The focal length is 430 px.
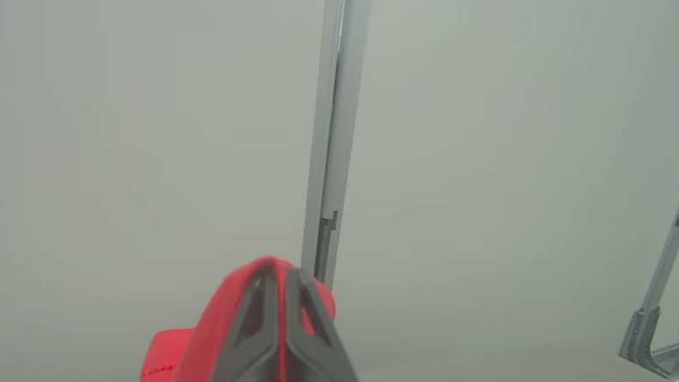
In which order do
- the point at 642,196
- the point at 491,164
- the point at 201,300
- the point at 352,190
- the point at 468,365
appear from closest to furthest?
1. the point at 468,365
2. the point at 201,300
3. the point at 352,190
4. the point at 491,164
5. the point at 642,196

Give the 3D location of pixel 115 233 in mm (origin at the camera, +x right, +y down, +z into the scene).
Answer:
(-322, 60, 580)

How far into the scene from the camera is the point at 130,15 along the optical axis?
544 mm

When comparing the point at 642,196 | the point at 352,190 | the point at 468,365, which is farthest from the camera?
the point at 642,196

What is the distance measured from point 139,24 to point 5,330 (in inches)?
18.18

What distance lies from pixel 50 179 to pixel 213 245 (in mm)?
244

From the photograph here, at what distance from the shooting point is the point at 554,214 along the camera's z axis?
97.0cm

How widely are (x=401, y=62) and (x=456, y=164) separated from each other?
219 millimetres

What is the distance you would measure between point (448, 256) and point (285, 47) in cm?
51.0

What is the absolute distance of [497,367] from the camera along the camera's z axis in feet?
1.836

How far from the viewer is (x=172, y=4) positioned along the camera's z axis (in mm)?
566

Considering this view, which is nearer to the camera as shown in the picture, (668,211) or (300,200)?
(300,200)

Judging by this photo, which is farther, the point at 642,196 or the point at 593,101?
the point at 642,196

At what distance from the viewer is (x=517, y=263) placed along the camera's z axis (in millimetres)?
963

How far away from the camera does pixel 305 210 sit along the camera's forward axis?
72.1cm

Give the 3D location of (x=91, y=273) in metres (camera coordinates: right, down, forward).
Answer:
(-0.360, 0.118, 0.572)

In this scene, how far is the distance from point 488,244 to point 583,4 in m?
0.471

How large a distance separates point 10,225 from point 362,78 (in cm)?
56.0

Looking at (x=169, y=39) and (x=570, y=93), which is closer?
(x=169, y=39)

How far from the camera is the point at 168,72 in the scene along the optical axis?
57.9 cm

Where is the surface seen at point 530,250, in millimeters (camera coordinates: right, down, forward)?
(413, 133, 969)

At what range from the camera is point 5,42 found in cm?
48.2

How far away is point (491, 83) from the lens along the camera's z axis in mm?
828
